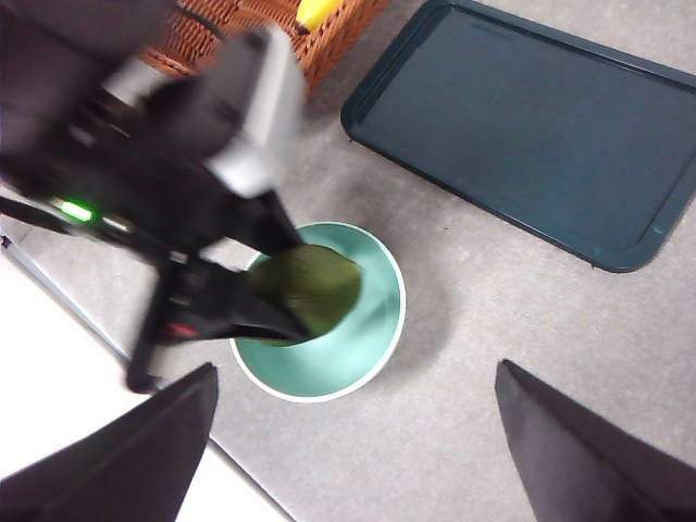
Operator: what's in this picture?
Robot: A black robot gripper is holding a dark green object over a teal bowl on a grey surface, with a dark tray and part of a woven basket nearby.
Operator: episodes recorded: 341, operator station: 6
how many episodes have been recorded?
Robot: 341 episodes have been recorded.
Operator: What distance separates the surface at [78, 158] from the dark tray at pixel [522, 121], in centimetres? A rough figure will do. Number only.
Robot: 32
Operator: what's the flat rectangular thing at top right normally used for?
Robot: It's a tray, normally used for carrying or serving food and other items.
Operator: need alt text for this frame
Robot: Robot arm with a green item at a teal bowl, beside a dark tray and a woven basket.
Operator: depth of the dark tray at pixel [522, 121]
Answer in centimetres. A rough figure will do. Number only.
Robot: 39
